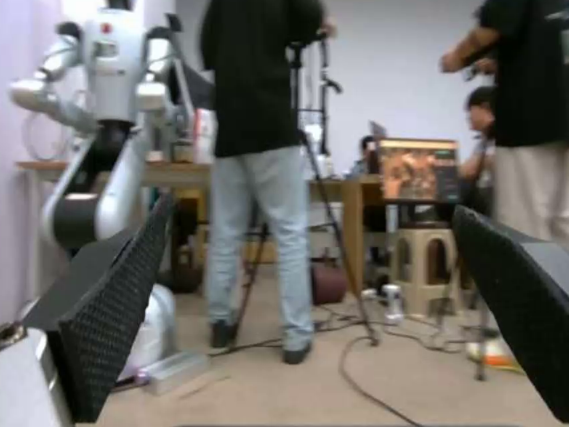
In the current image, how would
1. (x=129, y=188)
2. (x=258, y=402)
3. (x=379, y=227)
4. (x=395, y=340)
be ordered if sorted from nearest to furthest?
1. (x=258, y=402)
2. (x=129, y=188)
3. (x=395, y=340)
4. (x=379, y=227)

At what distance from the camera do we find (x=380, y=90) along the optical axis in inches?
195.83

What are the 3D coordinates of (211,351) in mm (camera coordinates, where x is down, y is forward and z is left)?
(486, 1524, 339)

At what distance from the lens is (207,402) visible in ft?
3.609

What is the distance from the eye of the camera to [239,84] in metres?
1.350

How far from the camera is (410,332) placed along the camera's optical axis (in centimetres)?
177.1

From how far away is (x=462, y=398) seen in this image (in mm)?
1120

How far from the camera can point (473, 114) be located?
2.440 meters

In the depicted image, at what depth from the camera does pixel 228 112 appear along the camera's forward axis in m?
1.390

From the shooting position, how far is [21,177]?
1.965 meters

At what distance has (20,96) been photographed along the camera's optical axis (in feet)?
4.169

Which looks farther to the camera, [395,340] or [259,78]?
[395,340]

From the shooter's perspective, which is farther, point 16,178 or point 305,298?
point 16,178

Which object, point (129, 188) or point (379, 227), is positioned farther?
point (379, 227)

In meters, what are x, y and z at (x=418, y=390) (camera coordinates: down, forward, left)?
(0.490, 1.182, -0.495)

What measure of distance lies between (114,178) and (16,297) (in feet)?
4.187

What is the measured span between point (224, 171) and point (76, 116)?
722mm

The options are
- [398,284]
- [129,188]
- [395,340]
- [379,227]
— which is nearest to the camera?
[129,188]

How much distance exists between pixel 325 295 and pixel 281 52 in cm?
133.8

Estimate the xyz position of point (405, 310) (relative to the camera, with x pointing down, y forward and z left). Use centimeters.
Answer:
(46.1, 204.6, -77.1)

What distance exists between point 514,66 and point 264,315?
5.251 ft

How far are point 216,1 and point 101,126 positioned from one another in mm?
670

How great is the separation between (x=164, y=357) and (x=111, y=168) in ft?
2.238
